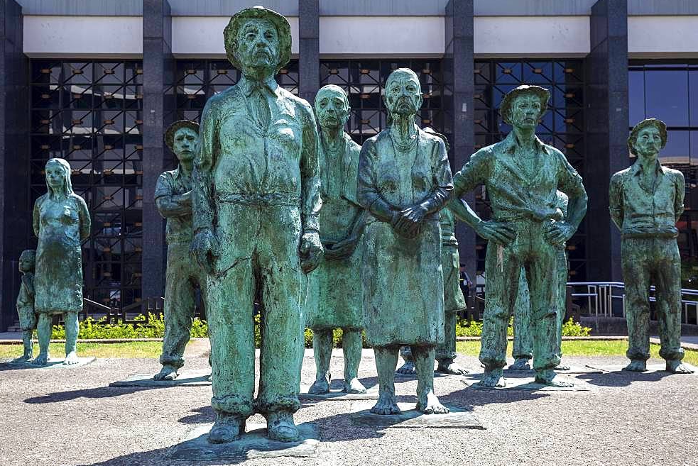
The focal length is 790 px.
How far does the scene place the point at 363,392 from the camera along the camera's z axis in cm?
717

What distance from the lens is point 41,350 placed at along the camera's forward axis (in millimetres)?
10058

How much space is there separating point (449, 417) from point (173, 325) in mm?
3843

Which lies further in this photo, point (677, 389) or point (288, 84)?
point (288, 84)

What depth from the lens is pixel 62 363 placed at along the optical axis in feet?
33.0

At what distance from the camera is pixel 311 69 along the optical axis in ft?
73.5

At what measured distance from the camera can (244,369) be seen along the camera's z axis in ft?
15.5

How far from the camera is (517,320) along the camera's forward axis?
8.73 meters

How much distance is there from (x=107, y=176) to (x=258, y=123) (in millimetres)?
22816

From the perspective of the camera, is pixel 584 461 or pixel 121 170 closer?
pixel 584 461

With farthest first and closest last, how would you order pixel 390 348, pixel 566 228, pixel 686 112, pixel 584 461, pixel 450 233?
pixel 686 112
pixel 450 233
pixel 566 228
pixel 390 348
pixel 584 461

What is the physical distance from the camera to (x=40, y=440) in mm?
5147

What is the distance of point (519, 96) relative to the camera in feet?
24.6

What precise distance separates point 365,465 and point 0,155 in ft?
66.1

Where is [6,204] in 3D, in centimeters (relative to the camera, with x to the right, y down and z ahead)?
(-933, -77, 2157)

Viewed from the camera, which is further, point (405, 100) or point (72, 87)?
point (72, 87)

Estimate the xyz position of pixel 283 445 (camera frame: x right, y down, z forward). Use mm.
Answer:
(-375, 1222, 4549)

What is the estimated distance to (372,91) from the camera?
25992mm

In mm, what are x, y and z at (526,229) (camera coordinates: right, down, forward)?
(1645, -33, 7340)

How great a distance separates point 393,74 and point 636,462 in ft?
10.0

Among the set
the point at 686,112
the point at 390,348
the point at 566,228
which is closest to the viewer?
the point at 390,348

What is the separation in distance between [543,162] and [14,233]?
60.2 ft

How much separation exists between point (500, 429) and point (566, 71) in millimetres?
22157
